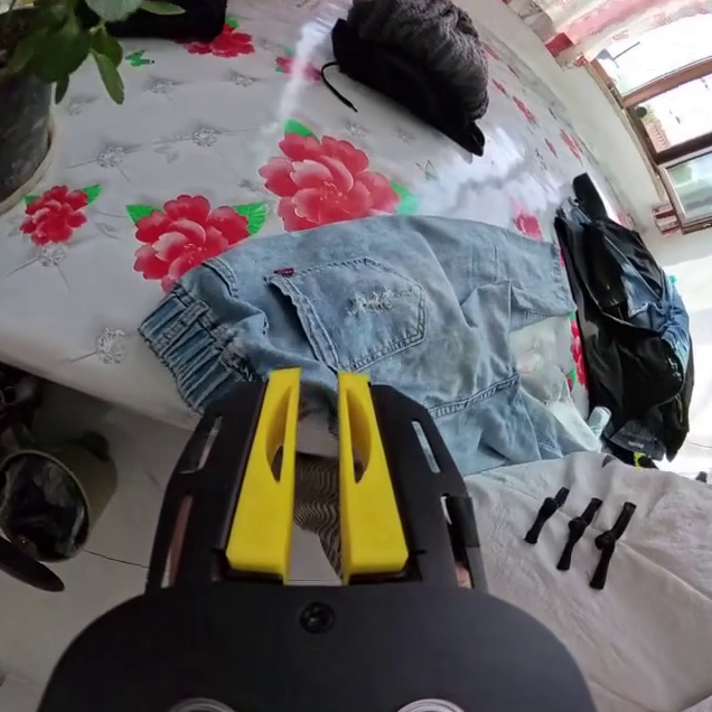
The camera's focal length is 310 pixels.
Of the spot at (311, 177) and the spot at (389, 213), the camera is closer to the spot at (311, 177).
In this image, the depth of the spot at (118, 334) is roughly 8.7 inches.
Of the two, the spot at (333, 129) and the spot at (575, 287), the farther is the spot at (575, 287).
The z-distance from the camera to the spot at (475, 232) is 18.4 inches.
